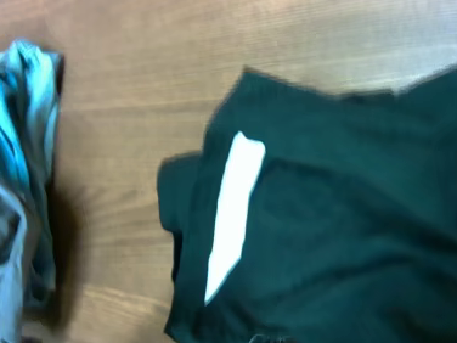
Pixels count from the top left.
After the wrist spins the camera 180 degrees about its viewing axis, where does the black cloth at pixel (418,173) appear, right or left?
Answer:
Left
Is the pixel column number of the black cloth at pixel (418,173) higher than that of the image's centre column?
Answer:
Yes
